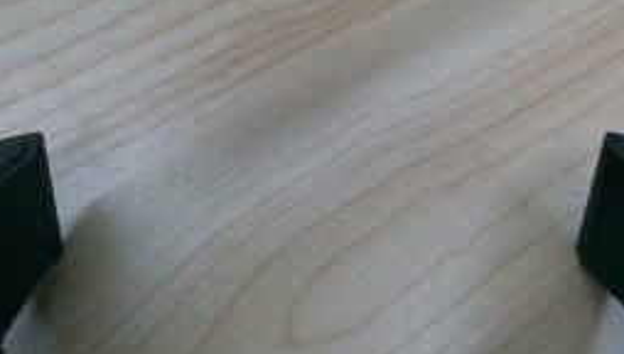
Query: please estimate depth for the spot at pixel (509, 256)
Result: 115 mm
Query: please estimate depth for the spot at pixel (11, 163)
Result: 73 mm
Query: please estimate depth for the spot at pixel (131, 55)
Result: 119 mm
Query: please estimate depth for the spot at pixel (165, 173)
Result: 114 mm
Query: please estimate depth for the spot at pixel (455, 104)
Result: 122 mm
Query: please estimate depth for the spot at pixel (187, 202)
Result: 112 mm
Query: Tell me how far into the scene the spot at pixel (288, 259) sits, measured from the camera.
Result: 110 mm
Query: What's the spatial distance between the spot at pixel (11, 163) and the spot at pixel (288, 259)?
Result: 56 mm
